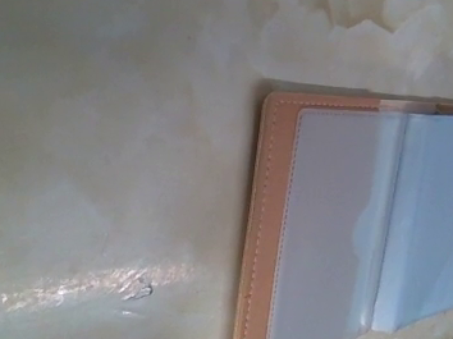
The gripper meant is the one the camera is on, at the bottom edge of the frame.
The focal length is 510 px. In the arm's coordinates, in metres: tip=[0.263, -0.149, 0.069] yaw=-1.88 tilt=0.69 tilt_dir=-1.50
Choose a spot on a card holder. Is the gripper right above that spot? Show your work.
Card holder: pixel (370, 211)
Going straight down, the gripper lands at: (90, 238)
Offset right in the picture ~ 0.109 m
Offset up in the picture ~ -0.011 m (measured in the arm's xy plane; from this camera angle, the point appears above the landing spot)
Picture right, in the arm's axes = (cos(yaw), sin(yaw)) = (cos(-1.88), sin(-1.88)) = (-0.304, -0.953)
Picture up, in the arm's axes = (-sin(yaw), cos(yaw)) = (0.953, -0.304)
Move = offset right * picture right + offset up * picture up = 0.109 * (-0.304, -0.953) + (-0.011) * (0.953, -0.304) = (-0.044, -0.101) m
New position = tip + move = (0.263, -0.149) + (-0.044, -0.101) = (0.219, -0.250) m
Distance to move = sqrt((-0.044)**2 + (-0.101)**2) = 0.110 m
Lined up (within 0.02 m)? 0.110 >= 0.02, so no
